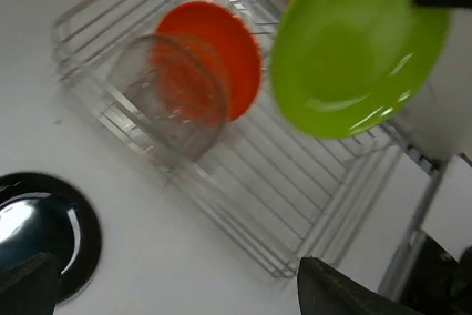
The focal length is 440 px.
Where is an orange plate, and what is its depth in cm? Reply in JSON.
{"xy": [207, 21], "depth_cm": 50.7}
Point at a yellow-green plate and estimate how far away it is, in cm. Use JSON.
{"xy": [356, 49], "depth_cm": 34.7}
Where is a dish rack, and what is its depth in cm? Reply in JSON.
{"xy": [291, 195], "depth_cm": 62.8}
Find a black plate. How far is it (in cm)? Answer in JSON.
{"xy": [23, 215], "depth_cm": 47.6}
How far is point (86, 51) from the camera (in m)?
0.58
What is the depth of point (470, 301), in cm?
55.0
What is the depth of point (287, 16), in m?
0.29
